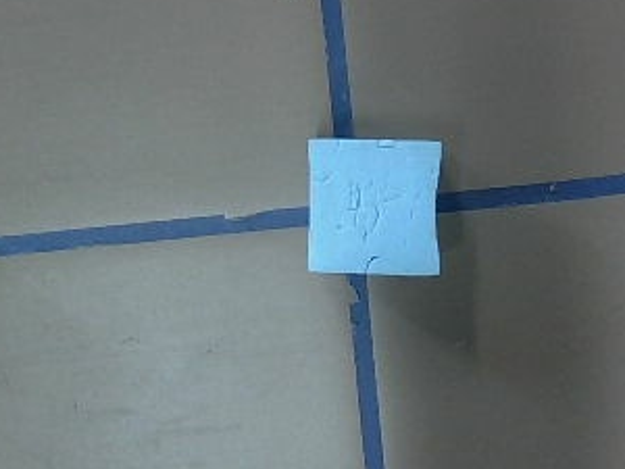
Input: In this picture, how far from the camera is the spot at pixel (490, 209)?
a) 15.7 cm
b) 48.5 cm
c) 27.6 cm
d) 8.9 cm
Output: b
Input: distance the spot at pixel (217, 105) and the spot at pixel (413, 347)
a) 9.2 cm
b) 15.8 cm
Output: b
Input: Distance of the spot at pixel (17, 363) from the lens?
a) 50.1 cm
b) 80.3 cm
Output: a
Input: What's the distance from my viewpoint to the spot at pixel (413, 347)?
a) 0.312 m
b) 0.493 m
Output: b
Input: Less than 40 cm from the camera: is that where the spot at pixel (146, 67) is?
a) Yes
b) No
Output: b
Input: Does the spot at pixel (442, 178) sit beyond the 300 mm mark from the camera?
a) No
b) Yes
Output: b
